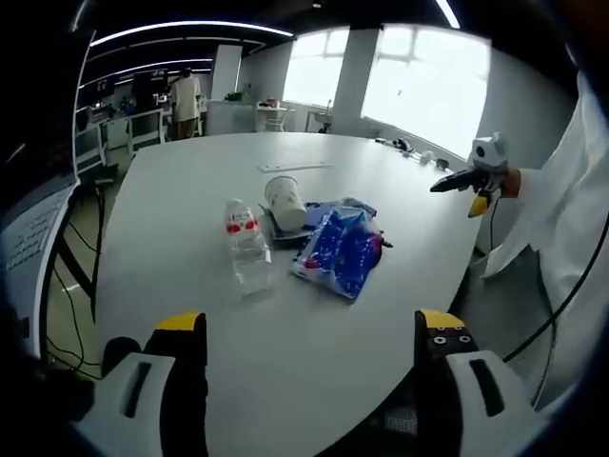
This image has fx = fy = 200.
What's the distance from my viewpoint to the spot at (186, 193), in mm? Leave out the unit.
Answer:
412
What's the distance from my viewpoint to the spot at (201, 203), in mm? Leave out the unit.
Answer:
391
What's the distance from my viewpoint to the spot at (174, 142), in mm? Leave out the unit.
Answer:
780
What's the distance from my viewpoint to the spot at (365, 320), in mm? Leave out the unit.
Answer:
240
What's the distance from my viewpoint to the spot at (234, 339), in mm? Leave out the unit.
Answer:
189
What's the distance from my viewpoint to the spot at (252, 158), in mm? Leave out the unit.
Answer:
668
